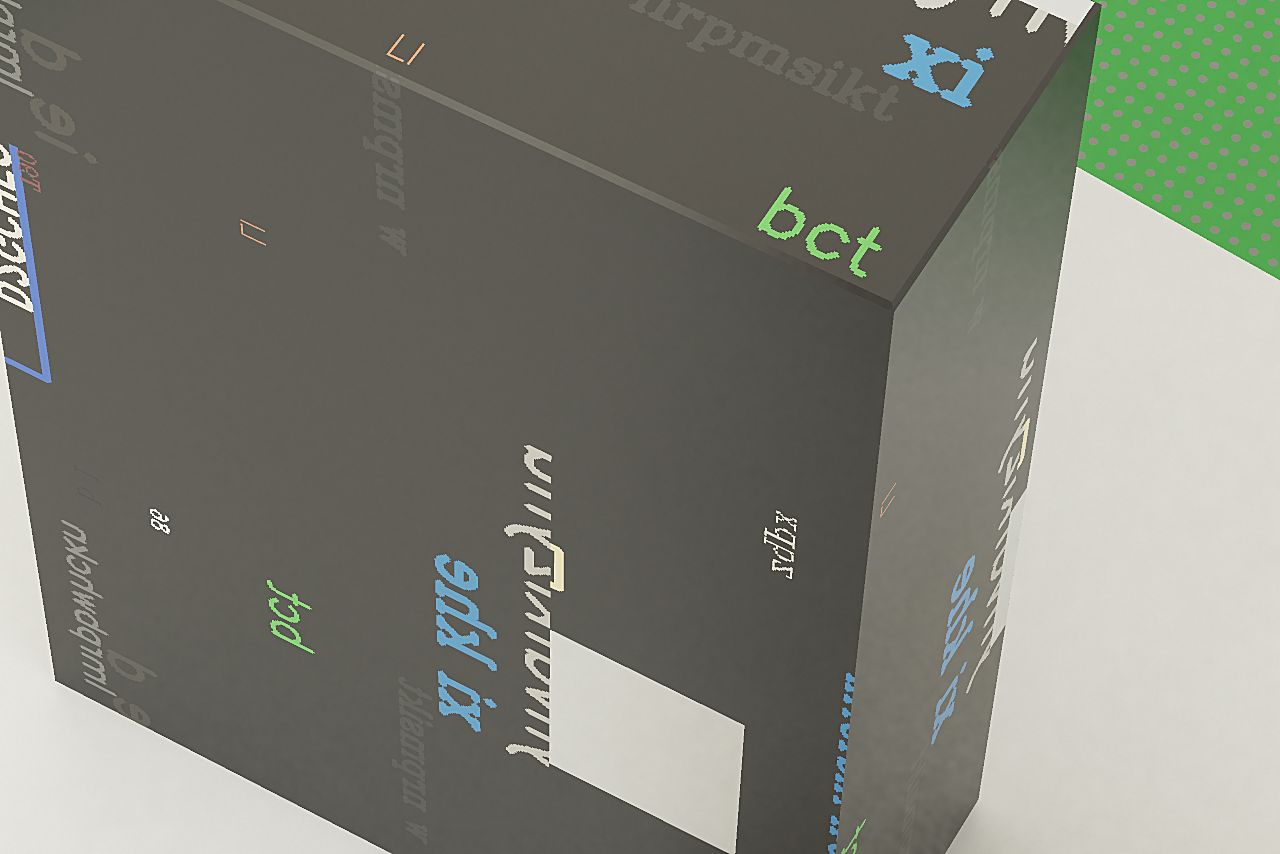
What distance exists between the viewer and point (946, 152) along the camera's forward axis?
609 millimetres

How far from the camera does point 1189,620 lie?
0.82 metres

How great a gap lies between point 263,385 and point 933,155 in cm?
13.1

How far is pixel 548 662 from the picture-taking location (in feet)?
2.33

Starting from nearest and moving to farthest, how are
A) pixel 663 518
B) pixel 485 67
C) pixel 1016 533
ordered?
pixel 485 67 → pixel 663 518 → pixel 1016 533

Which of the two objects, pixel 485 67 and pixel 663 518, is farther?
pixel 663 518

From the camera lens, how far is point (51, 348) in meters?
0.72

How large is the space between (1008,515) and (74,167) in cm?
15.5

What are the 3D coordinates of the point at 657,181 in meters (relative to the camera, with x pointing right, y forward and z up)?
(0.002, 0.606, 0.032)

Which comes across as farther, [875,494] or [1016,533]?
[1016,533]

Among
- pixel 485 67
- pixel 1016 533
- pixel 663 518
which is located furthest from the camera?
pixel 1016 533

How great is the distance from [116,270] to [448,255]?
72mm

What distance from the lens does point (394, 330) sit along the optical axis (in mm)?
662

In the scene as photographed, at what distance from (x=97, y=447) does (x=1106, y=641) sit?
19.1 cm

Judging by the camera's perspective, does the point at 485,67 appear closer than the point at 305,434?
Yes

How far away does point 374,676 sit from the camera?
74.4 cm

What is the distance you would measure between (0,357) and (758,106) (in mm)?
272

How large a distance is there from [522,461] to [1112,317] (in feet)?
0.71

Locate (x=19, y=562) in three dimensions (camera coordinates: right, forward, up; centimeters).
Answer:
(-11.0, 82.3, -2.4)

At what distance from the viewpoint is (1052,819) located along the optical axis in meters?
0.80

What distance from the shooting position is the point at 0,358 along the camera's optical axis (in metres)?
0.85

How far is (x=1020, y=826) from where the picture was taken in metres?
0.80

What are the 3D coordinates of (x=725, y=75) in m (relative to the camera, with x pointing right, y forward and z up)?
(0.011, 0.616, 0.047)
